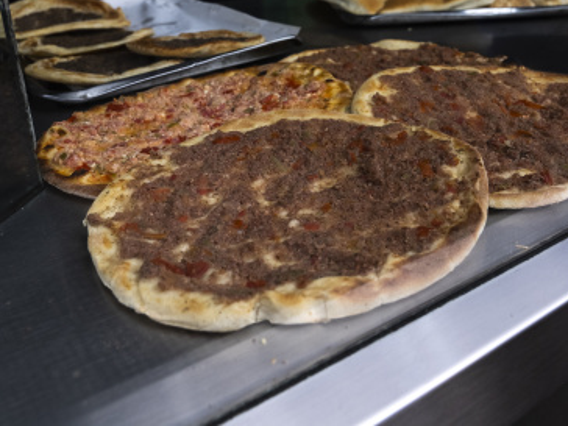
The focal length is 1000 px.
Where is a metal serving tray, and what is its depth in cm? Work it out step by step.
Position in the image: (164, 24)
Edges: (27, 80), (295, 27)
Apparent size = sqrt((295 - 27)^2 + (80 - 27)^2) = 273 px
Physical size: about 29.1 cm
Distance from the camera = focal length * physical size / apparent size = 1000 * 29.1 / 273 = 106.6 cm
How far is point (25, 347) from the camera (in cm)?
62.4
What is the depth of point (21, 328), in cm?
63.4
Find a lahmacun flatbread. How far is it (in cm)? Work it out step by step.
Position in the image: (289, 220)
Edges: (89, 248), (486, 189)
Apparent size = sqrt((486 - 89)^2 + (248 - 189)^2) = 401 px
Physical size: about 27.7 cm
Distance from the camera = focal length * physical size / apparent size = 1000 * 27.7 / 401 = 69.1 cm
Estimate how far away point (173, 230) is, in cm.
68.7
